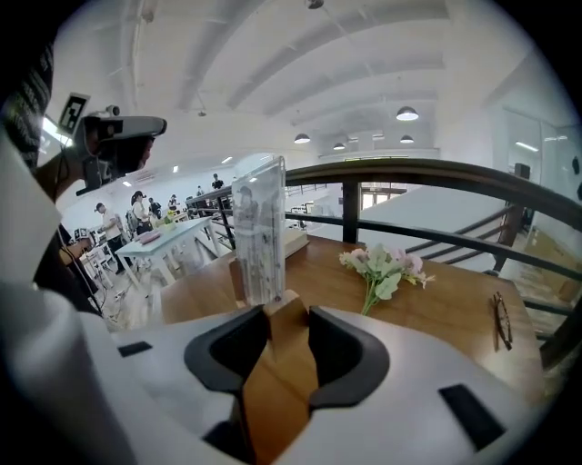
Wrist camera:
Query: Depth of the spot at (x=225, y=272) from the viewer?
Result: about 43.7 centimetres
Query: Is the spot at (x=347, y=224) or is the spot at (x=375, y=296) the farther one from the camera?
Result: the spot at (x=347, y=224)
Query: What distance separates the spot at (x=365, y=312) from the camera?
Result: about 21.7 centimetres
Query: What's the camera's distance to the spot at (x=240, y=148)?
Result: about 398.7 centimetres
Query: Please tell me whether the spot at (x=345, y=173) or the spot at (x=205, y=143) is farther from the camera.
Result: the spot at (x=205, y=143)
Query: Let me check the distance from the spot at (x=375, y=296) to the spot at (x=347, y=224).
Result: about 34.4 centimetres
